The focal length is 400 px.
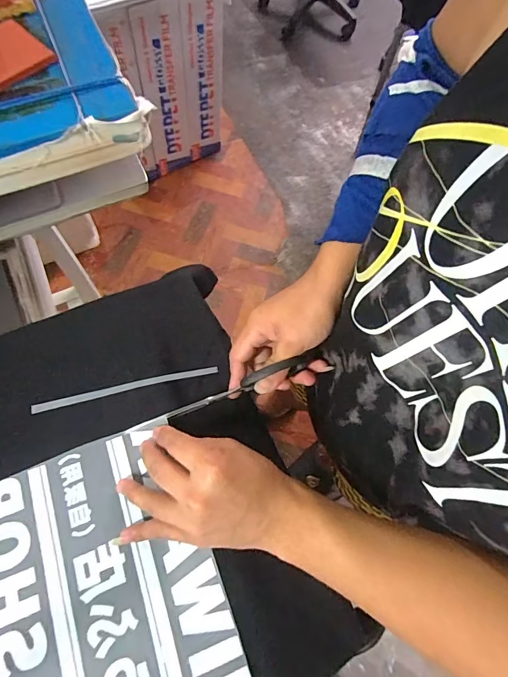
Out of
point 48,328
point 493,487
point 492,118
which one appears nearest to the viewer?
point 492,118

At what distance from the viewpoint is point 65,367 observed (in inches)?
15.68

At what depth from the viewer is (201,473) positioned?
0.995 ft

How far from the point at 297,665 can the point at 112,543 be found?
0.182 m

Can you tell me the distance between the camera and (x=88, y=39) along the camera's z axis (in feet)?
1.302

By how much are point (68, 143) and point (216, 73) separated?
1.269 m

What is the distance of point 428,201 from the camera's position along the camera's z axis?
22.6cm

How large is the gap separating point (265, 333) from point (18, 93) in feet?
1.080

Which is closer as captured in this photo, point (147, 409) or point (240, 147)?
point (147, 409)

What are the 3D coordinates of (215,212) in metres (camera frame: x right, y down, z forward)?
(-0.159, -0.541, 1.613)

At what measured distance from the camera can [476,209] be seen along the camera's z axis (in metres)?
0.193

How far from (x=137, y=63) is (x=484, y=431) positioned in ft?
4.590

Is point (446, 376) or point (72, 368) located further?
point (72, 368)

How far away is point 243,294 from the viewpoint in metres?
1.429

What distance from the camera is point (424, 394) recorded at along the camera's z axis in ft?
0.922

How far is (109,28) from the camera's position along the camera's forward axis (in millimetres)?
1035

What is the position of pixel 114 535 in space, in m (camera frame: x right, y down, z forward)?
(-0.122, 0.168, 0.357)

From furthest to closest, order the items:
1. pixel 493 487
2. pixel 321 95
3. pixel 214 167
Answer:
pixel 321 95
pixel 214 167
pixel 493 487

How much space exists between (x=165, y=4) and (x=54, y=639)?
140.6 centimetres

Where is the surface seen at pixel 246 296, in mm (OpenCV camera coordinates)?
(-25, -162, 1411)

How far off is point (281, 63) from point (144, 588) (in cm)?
241.5

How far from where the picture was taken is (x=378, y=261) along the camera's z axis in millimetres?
281

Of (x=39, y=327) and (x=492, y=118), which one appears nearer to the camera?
(x=492, y=118)
